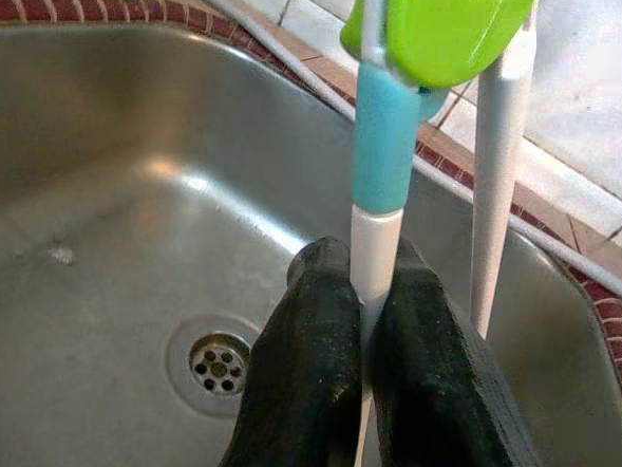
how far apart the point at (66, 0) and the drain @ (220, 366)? Approximately 26.6 cm.
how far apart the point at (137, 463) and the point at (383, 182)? Approximately 26.9 cm.
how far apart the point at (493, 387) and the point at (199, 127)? Approximately 37.6 cm.
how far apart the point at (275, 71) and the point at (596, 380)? Approximately 32.5 cm.
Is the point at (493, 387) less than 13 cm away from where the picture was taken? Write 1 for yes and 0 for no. 1
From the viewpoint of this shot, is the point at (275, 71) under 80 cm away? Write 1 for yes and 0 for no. 1
